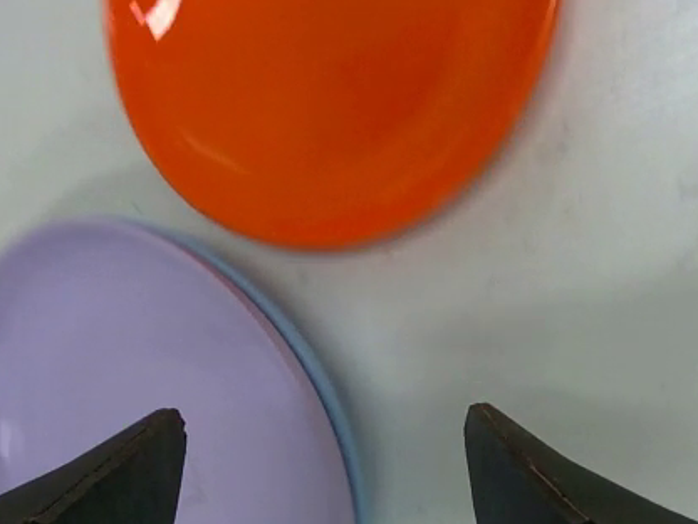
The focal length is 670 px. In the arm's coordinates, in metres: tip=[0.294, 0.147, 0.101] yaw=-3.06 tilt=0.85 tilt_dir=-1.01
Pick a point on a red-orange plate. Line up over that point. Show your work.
Red-orange plate: at (319, 78)
Spot straight below the gripper: (436, 364)
Gap right in the image ≈ -0.033 m
Gap up in the image ≈ 0.089 m
Image right, in the arm's axes = (cos(yaw), sin(yaw)) = (cos(-3.06), sin(-3.06)) = (-0.997, -0.082)
Image up, in the arm's axes = (-sin(yaw), cos(yaw)) = (0.082, -0.997)
Move = gap right * image right + gap up * image up = -0.033 * (-0.997, -0.082) + 0.089 * (0.082, -0.997) = (0.040, -0.086) m
Goal = tip + move = (0.294, 0.147) + (0.040, -0.086) = (0.334, 0.061) m
Distance to move = sqrt(0.040^2 + (-0.086)^2) = 0.095 m
Lined up to begin with (within 0.02 m)? 0.095 >= 0.02, so no
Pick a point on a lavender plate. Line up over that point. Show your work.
Lavender plate: at (96, 324)
Spot straight below the gripper: (436, 364)
Gap right in the image ≈ -0.125 m
Gap up in the image ≈ 0.010 m
Image right, in the arm's axes = (cos(yaw), sin(yaw)) = (cos(-3.06), sin(-3.06)) = (-0.997, -0.082)
Image up, in the arm's axes = (-sin(yaw), cos(yaw)) = (0.082, -0.997)
Move = gap right * image right + gap up * image up = -0.125 * (-0.997, -0.082) + 0.010 * (0.082, -0.997) = (0.125, 0.000) m
Goal = tip + move = (0.294, 0.147) + (0.125, 0.000) = (0.419, 0.147) m
Distance to move = sqrt(0.125^2 + 0.000^2) = 0.125 m
Lined up to begin with (within 0.02 m)? 0.125 >= 0.02, so no
